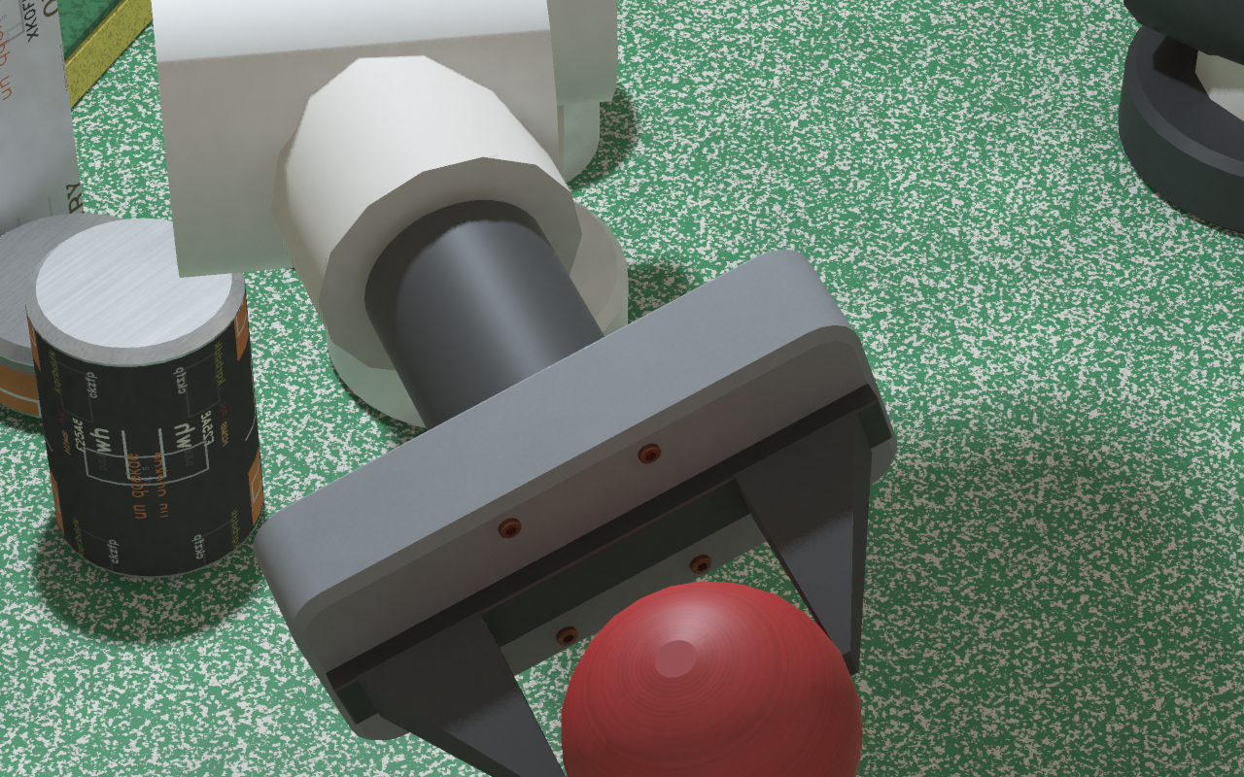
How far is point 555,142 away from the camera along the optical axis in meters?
0.86

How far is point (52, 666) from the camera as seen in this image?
123.0 centimetres

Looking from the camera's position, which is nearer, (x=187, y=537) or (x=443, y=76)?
(x=443, y=76)

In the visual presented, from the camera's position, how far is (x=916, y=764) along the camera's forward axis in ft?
3.94

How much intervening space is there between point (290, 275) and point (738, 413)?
0.62 meters

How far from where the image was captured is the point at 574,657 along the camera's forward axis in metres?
1.24

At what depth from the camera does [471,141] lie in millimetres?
831

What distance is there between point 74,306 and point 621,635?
20.01 inches

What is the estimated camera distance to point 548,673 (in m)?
1.23

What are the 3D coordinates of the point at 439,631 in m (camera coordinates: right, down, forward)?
(-0.039, 0.053, 0.776)

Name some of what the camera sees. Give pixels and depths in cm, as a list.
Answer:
- can (145, 401): 119.8 cm

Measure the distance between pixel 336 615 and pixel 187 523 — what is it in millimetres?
482

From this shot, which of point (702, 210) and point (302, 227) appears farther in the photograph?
point (702, 210)

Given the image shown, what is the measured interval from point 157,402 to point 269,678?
0.10 metres

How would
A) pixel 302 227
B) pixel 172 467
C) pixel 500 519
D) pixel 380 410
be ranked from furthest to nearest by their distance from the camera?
1. pixel 380 410
2. pixel 172 467
3. pixel 302 227
4. pixel 500 519

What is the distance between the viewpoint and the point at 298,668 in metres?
1.23

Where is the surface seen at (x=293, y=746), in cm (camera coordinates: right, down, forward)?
(-11.0, 12.0, 120.5)

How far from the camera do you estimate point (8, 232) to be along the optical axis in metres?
1.34
